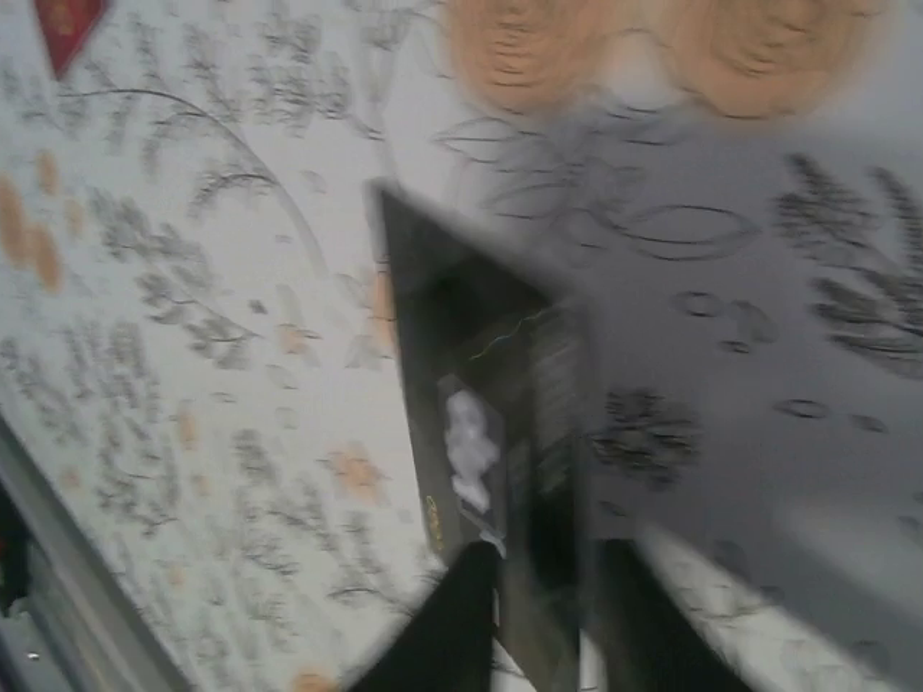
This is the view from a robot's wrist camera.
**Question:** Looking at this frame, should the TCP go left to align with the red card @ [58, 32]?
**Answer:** Yes

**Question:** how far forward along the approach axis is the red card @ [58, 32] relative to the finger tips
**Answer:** 161 millimeters forward.

